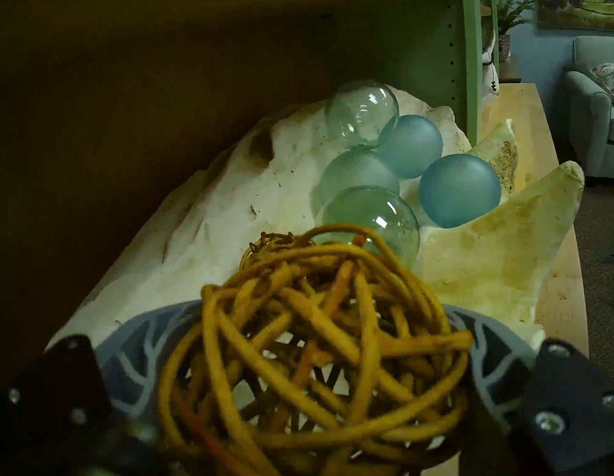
Query: Find the real distance, not the image one, between the spot at (344, 352) and the spot at (318, 22).
Result: Approx. 64.6 cm.
Query: Given 20 cm, is the spot at (81, 299) nearer the camera than that?
Result: No.
Query: Estimate the depth separation of the spot at (440, 141) relative to the spot at (363, 181).
Result: Approx. 5.9 cm.
Query: I want the depth gap: how far behind the spot at (344, 352) is the spot at (107, 186)?
Result: Approx. 23.7 cm.
Query: So how far away from us is the spot at (276, 385) in this picture?
Result: Approx. 6.6 cm.
Query: Let me know the depth of the spot at (318, 22).
Result: Approx. 53.8 cm.
Query: In three-dimensional space, how far apart are the spot at (81, 299) and the spot at (363, 181)?
Result: Approx. 33.9 cm.
